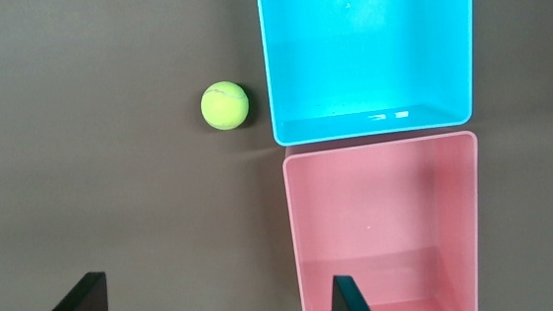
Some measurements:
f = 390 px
Tell me the distance between the tennis ball near (224, 100) and the pink bin near (383, 214).
1) 31.3 centimeters 2) 12.2 centimeters 3) 19.6 centimeters
1
Grasp planning: width of the tennis ball near (224, 100)?
1) 12.6 centimeters 2) 6.3 centimeters
2
Could you estimate how far the tennis ball near (224, 100) is from the camera?
1) 25.4 centimeters 2) 51.0 centimeters
2
What depth does the camera see the pink bin near (383, 214) at?
1) 95.8 centimeters 2) 151.3 centimeters 3) 60.7 centimeters
3
